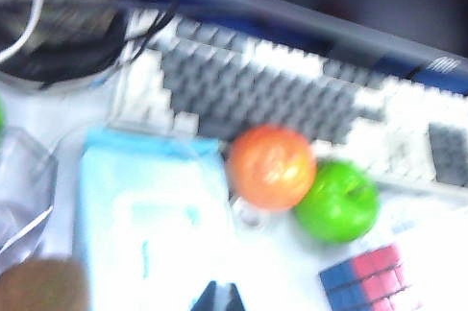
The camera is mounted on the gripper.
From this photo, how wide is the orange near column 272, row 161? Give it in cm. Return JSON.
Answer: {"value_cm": 7.4}
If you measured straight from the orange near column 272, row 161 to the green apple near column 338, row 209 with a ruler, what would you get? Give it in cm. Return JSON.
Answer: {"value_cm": 8.3}
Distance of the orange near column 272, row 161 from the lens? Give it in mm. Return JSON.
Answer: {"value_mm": 355}
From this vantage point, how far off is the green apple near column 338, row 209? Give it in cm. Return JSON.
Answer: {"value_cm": 38.9}
